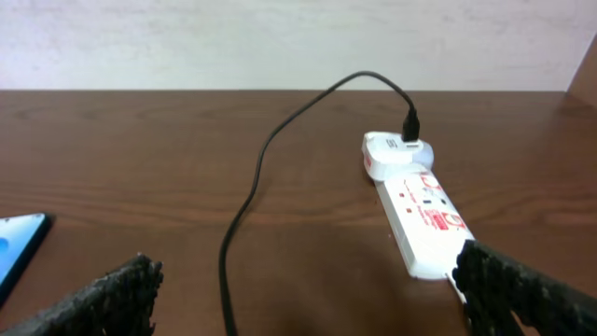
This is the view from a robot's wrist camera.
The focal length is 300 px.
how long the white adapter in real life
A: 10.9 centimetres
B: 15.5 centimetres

B

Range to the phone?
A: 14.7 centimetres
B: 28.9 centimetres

B

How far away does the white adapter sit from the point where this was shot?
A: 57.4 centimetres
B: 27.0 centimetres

B

